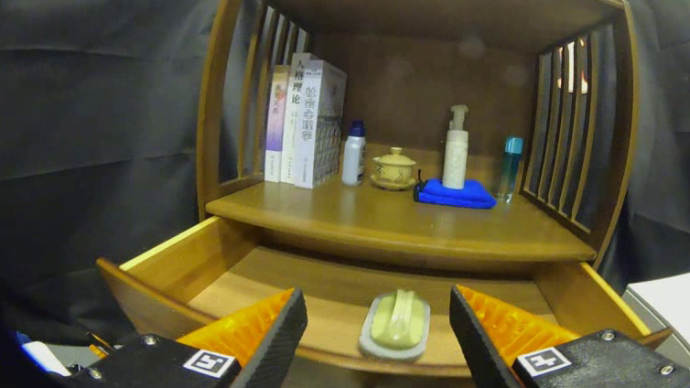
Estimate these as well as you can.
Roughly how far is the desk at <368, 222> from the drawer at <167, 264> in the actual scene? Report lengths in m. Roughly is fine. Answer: I get 0.26 m.
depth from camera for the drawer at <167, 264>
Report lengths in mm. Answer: The drawer at <167, 264> sits about 295 mm away.
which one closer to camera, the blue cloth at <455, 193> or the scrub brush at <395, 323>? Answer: The scrub brush is closest.
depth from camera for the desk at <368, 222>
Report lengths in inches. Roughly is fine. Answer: Maybe 15 in.
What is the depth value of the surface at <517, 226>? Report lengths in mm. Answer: I'd estimate 386 mm.
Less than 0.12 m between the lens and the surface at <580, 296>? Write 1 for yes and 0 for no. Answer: 0
